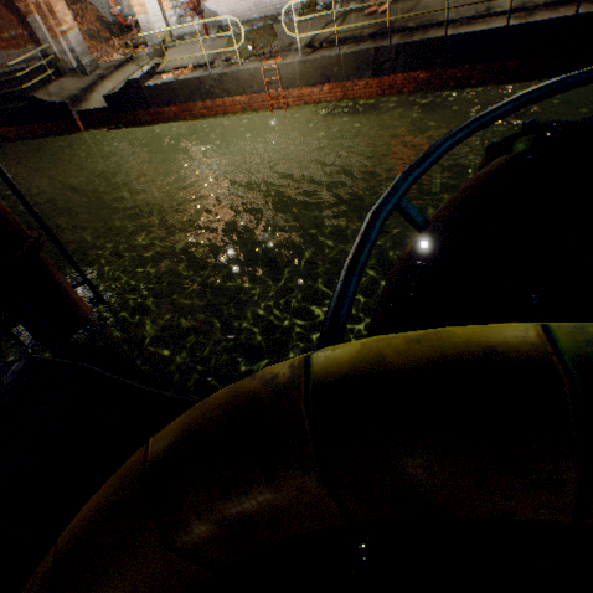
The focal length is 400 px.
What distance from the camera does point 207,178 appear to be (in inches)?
553

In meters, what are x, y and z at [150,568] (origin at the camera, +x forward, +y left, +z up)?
(1.01, 0.37, -0.69)

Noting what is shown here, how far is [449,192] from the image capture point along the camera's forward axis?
1214 cm

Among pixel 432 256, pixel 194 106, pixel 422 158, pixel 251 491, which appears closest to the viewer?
pixel 251 491

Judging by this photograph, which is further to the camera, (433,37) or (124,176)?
(124,176)

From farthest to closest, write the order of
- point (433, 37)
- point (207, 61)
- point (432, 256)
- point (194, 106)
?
point (194, 106) → point (207, 61) → point (433, 37) → point (432, 256)

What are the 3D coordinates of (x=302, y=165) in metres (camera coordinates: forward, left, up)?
(12.72, -0.14, 4.29)

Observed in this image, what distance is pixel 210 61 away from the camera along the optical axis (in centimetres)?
1177

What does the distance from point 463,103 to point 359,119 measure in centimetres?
265

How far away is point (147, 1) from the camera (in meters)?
11.9

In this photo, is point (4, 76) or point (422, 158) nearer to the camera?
point (422, 158)

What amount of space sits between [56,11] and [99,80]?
2.43 meters

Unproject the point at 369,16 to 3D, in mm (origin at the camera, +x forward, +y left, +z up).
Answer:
(10714, -1950, 7704)

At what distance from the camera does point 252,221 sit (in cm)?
1401

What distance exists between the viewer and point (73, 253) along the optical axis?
15650 millimetres

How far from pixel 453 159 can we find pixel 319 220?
432cm

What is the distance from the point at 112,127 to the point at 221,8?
17.9 feet

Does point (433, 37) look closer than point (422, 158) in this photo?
No

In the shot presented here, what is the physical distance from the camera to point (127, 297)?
44.2ft

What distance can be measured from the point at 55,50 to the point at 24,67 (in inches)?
87.5

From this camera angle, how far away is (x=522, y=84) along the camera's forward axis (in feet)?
31.7

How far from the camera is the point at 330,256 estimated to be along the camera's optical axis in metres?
12.5

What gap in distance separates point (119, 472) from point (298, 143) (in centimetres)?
1224
